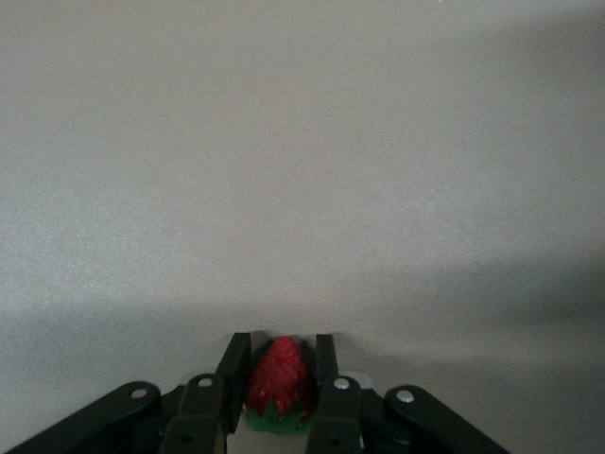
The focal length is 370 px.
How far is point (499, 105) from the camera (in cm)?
17.2
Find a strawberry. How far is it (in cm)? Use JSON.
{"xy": [280, 383], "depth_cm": 13.6}
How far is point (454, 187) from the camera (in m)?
0.167
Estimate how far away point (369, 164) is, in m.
0.169
